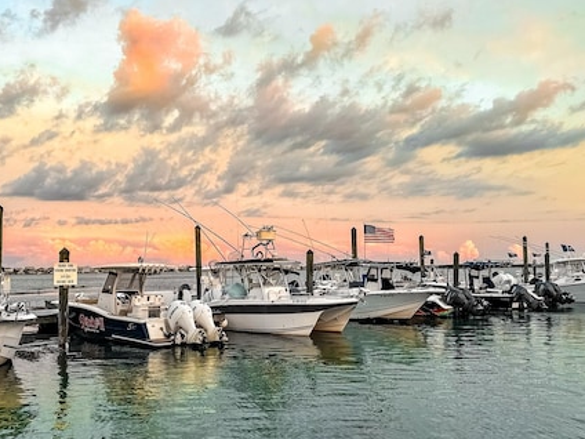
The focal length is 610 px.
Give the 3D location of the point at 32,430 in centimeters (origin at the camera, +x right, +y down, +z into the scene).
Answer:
(-532, 431, 1191)

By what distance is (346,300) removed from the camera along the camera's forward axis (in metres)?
29.1

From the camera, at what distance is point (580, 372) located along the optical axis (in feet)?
63.1

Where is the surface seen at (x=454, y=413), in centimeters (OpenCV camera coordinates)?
(359, 433, 1366)

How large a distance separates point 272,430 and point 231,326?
18.2 m

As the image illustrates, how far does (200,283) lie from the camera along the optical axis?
37867mm

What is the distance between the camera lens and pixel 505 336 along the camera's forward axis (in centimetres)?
3006

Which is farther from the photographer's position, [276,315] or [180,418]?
[276,315]

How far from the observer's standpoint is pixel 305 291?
3565cm

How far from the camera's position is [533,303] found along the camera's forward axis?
4657 centimetres

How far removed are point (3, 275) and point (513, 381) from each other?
72.6 ft

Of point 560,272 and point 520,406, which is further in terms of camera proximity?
point 560,272

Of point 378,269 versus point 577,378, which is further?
point 378,269

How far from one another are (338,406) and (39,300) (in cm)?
5250

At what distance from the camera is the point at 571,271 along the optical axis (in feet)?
195

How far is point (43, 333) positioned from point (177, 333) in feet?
32.9

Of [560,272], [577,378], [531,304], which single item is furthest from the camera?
[560,272]

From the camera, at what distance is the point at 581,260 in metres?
58.7

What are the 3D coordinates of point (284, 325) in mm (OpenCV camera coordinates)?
(-382, 5041, 28688)

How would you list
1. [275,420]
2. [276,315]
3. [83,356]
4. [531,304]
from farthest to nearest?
[531,304], [276,315], [83,356], [275,420]

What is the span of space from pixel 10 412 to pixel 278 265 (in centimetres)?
1757

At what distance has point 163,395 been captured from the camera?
15.5 m

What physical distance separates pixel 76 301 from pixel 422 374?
61.9 ft
